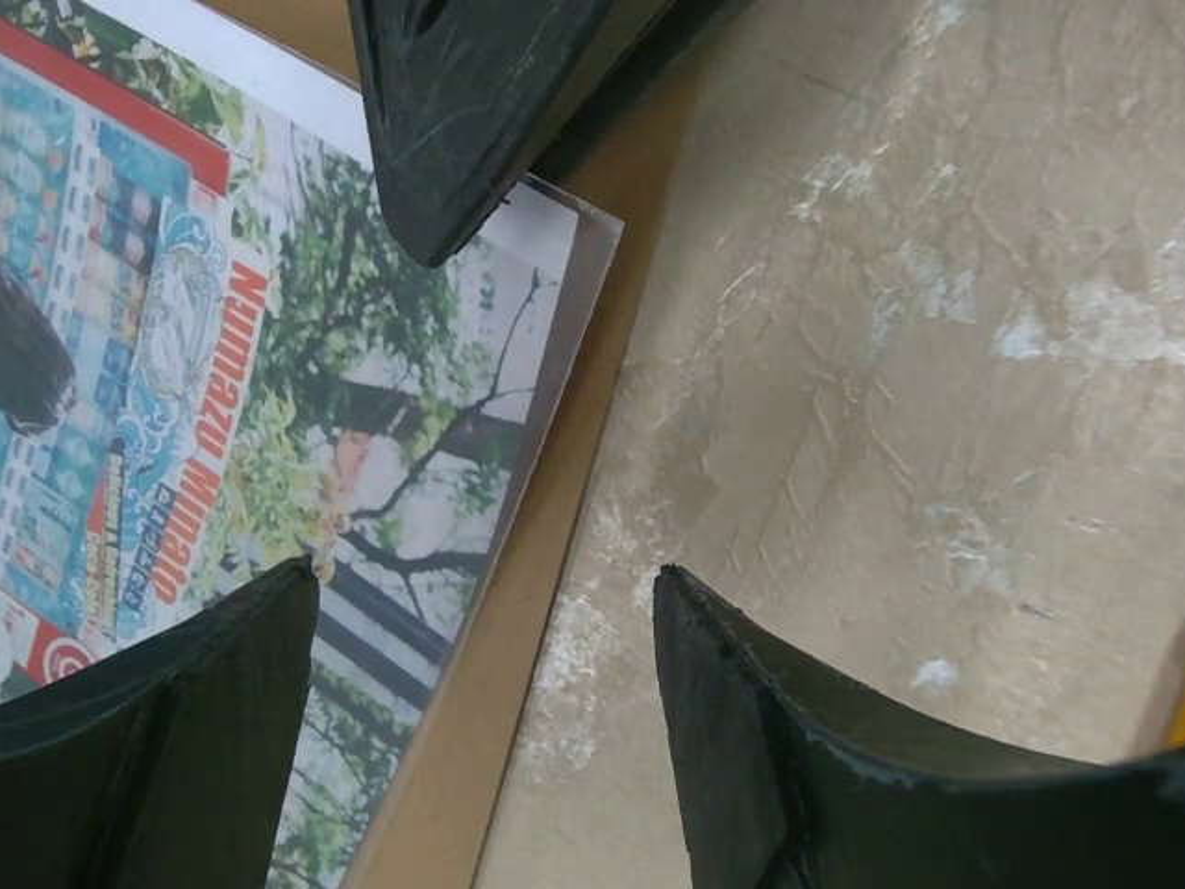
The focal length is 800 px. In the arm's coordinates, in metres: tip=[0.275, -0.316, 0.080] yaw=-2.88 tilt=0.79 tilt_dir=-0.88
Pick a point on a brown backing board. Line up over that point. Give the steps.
Brown backing board: at (437, 813)
Going straight down, the gripper lands at: (584, 517)
Gap right in the picture ≈ -0.045 m
Gap up in the picture ≈ -0.095 m
Picture right, in the arm's axes = (cos(yaw), sin(yaw)) = (cos(-2.88), sin(-2.88)) = (-0.966, -0.259)
Picture up, in the arm's axes = (-sin(yaw), cos(yaw)) = (0.259, -0.966)
Move = gap right · picture right + gap up · picture up = -0.045 · (-0.966, -0.259) + (-0.095) · (0.259, -0.966) = (0.019, 0.103) m
New position = tip + move = (0.275, -0.316) + (0.019, 0.103) = (0.294, -0.213) m
Length of the move = √(0.019² + 0.103²) = 0.105 m
Lined up before the move (within 0.02 m)? 0.105 ≥ 0.02, so no
